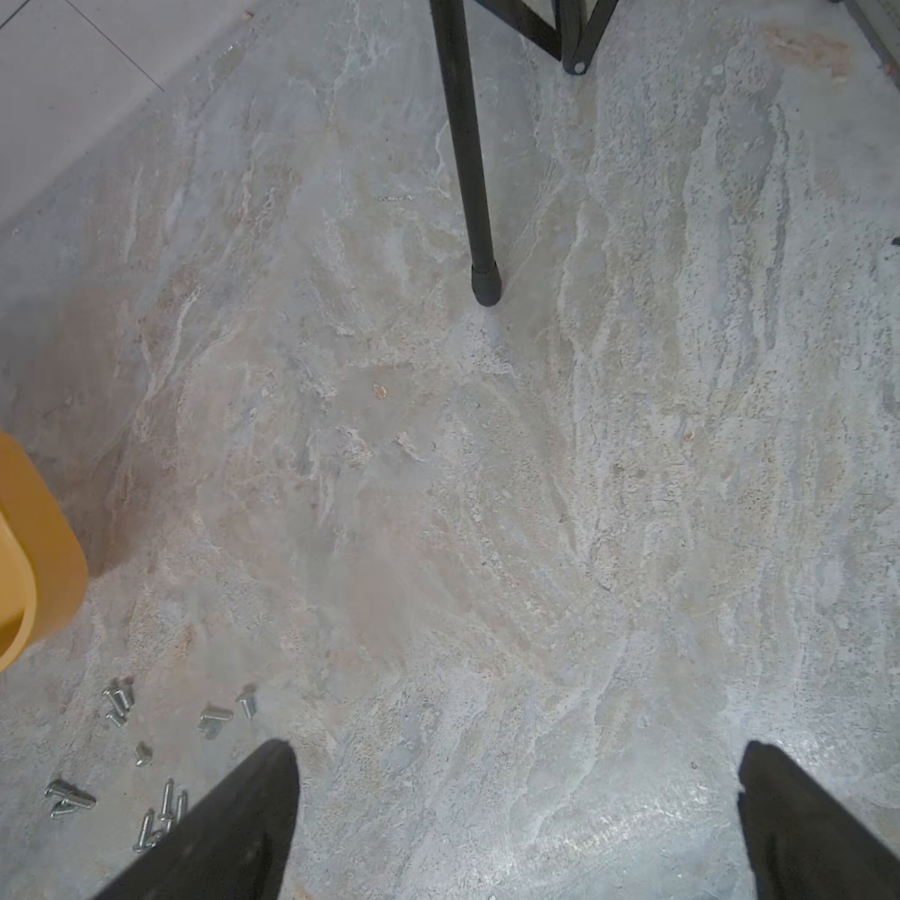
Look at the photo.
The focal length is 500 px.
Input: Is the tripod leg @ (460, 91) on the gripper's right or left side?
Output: left
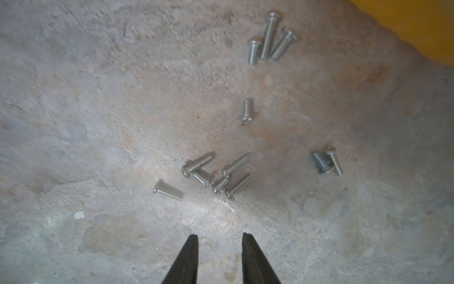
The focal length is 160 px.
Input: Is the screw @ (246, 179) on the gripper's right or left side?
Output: right
